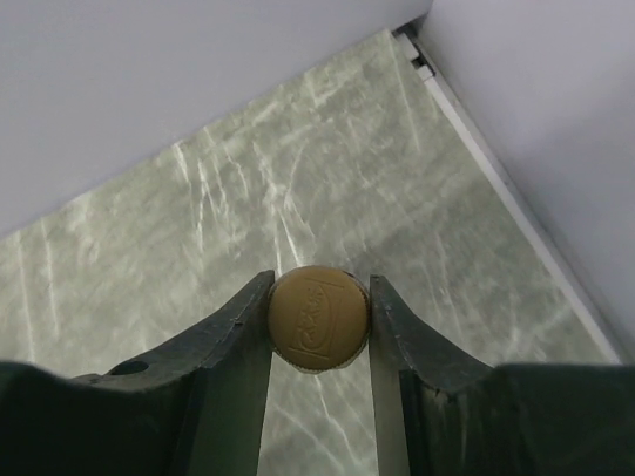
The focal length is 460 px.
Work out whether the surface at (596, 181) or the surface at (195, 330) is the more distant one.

surface at (596, 181)

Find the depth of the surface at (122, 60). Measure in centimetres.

21.6

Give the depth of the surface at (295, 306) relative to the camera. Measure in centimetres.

12.5

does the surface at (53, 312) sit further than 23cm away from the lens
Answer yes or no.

Yes

